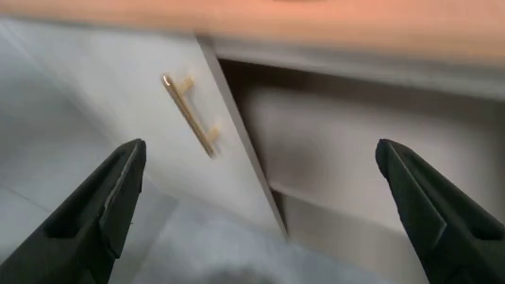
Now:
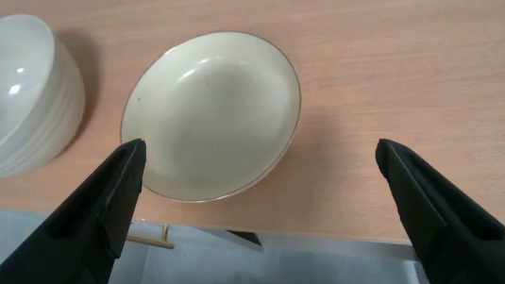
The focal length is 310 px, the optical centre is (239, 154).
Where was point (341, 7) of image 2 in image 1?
out of view
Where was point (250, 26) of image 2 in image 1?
out of view
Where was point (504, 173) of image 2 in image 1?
out of view
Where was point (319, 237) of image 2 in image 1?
[410, 48]
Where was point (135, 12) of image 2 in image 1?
out of view
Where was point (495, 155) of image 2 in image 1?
out of view
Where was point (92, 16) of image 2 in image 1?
out of view
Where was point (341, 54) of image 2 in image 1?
out of view
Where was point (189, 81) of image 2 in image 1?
out of view
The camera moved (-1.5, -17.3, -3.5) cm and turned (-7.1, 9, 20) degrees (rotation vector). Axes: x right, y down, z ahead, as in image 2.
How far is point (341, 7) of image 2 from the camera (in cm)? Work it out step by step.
Same point in image 1: out of view, so can't triangulate
Estimated depth ≈ 30.5 cm
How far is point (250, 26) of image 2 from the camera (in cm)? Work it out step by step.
Same point in image 1: out of view, so can't triangulate
Estimated depth ≈ 32.8 cm
